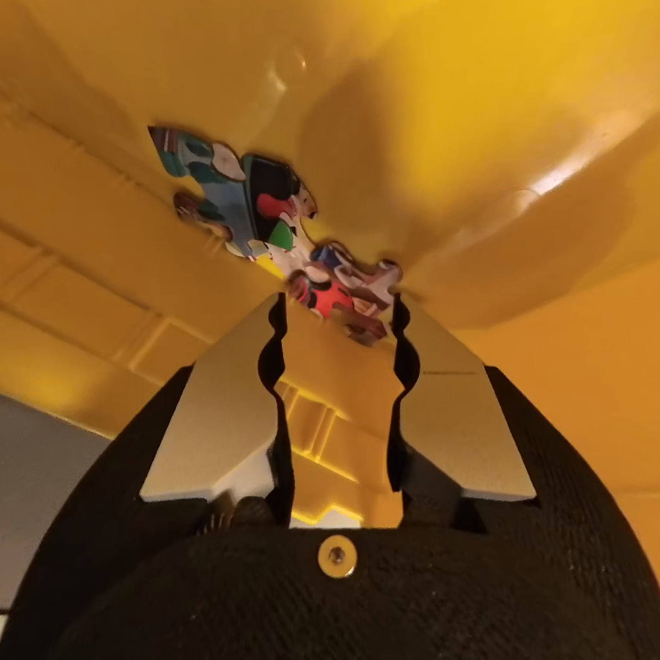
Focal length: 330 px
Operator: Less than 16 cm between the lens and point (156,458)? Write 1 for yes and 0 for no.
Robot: 1
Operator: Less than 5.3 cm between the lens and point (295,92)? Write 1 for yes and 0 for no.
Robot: 0
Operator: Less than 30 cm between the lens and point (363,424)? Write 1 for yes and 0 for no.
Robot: 1
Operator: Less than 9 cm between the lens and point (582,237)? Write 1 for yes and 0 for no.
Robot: 0
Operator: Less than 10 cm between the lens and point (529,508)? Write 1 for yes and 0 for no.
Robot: 1
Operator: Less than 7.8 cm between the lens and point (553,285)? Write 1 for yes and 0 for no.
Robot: 0
